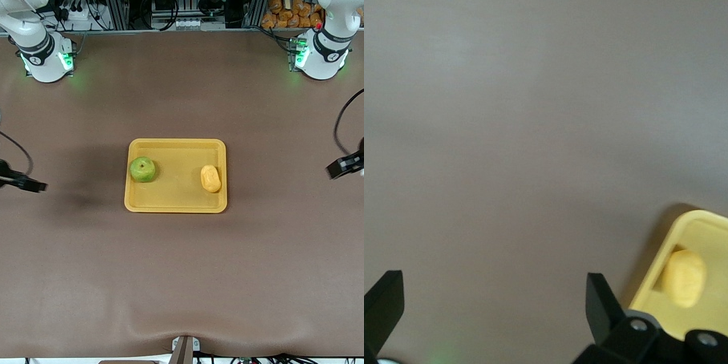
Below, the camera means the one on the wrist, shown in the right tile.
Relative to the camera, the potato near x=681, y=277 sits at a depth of 48.1 centimetres.
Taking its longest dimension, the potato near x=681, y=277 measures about 8.4 centimetres.
